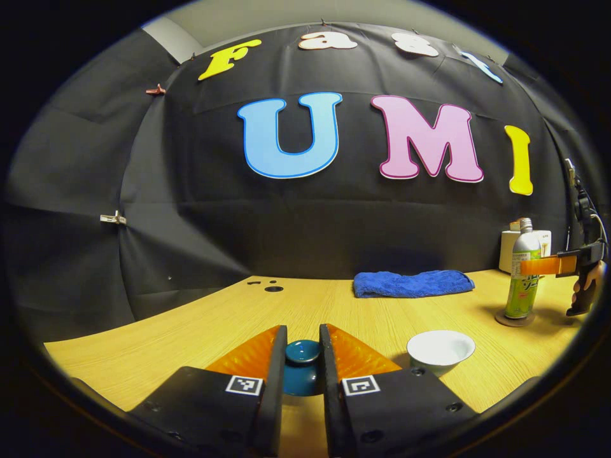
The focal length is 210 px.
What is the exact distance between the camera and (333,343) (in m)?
0.11

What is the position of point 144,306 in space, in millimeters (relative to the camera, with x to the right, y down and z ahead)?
(-515, 279, 454)

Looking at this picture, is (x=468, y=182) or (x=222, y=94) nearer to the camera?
(x=468, y=182)

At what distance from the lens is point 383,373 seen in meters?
0.07

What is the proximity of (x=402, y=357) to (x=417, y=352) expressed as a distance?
5.1cm

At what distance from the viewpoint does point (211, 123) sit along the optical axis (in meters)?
0.56

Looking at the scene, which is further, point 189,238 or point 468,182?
point 189,238

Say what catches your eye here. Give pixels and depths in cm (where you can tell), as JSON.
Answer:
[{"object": "round dark coaster", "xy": [513, 322]}, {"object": "folded blue towel", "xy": [410, 283], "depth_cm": 49.8}, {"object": "teal lid", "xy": [302, 364], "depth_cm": 9.7}, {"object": "open white teacup", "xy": [440, 350]}, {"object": "wood-grain table", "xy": [165, 337], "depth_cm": 21.4}]

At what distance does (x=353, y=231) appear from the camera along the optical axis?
0.59 metres

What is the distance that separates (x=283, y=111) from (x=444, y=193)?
56.8cm

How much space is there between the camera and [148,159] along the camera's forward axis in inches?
19.07

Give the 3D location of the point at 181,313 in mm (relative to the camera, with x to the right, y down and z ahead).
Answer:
(-248, 190, 317)

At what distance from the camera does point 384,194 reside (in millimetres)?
550

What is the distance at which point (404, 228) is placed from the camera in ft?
1.85

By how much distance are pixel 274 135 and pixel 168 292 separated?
67.2 cm

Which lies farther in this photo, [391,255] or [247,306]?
[391,255]

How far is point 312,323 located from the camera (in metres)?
0.34

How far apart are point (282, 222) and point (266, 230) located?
61mm
